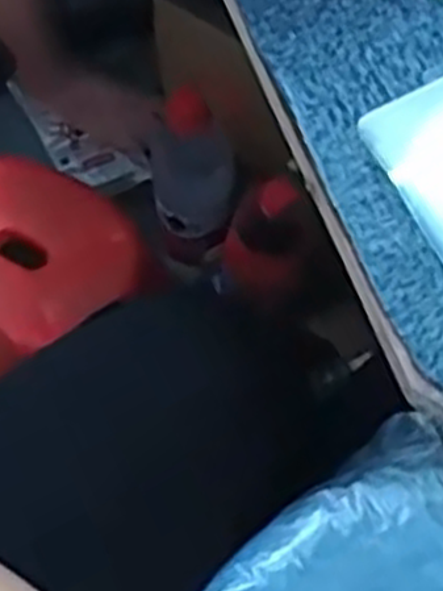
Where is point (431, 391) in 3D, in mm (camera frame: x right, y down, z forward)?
(88, 39, 416)

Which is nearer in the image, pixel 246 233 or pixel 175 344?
pixel 175 344

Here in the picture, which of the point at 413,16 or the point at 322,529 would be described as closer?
the point at 413,16

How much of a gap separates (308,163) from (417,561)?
0.280 meters

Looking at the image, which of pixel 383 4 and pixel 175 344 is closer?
pixel 383 4

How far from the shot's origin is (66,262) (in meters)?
1.069

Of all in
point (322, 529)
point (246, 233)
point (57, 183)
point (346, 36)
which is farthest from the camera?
point (57, 183)

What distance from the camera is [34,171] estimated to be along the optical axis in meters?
1.080

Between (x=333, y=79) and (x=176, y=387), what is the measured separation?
0.201m

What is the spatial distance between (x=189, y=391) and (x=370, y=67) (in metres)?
0.212

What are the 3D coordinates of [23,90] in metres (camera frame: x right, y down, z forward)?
(-0.243, -0.251, 1.199)

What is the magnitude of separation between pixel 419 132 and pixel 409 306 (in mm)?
90

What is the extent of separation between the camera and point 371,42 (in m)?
0.488

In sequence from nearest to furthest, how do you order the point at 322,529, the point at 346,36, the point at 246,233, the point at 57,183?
the point at 346,36 → the point at 322,529 → the point at 246,233 → the point at 57,183

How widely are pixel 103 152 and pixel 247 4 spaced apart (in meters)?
0.718

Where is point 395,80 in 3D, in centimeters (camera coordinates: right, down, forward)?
(8.7, -10.7, 48.1)

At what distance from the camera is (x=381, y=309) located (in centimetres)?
43.0

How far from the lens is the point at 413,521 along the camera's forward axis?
1.819ft

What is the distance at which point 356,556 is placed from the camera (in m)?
0.560

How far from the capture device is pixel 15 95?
1216mm

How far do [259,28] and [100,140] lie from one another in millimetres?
732

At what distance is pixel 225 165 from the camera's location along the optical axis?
3.306 feet

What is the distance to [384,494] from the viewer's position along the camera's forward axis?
55.2 cm
